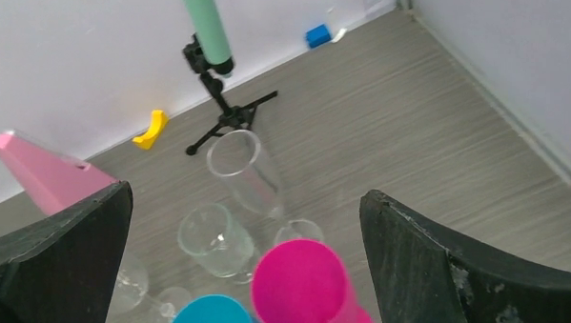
- Need depth of pixel (3, 210) from the camera. Give it in inches.
- Approx. 31.7 inches.
- distance camera pixel (66, 28)
Give it in inches.
- Approx. 24.7 inches.
- Roughly how far is pixel (153, 52) from pixel (512, 11) in the actual scene, in inches?
- Approx. 21.2 inches.
- Give me the depth of pixel (203, 212). Give it in inches.
- Approx. 19.3 inches.
- Camera distance of pixel (471, 319), in inches?
- Approx. 3.1 inches.
- How far apart are pixel (314, 167) and pixel (471, 319) in real space, point to point, in inches?
- Approx. 21.0 inches.
- Check if pixel (153, 52) is closer to camera than pixel (314, 167). (yes/no)
- No.
- Let me check the distance from pixel (66, 28) to pixel (3, 210). Give it in inches.
- Approx. 17.0 inches.
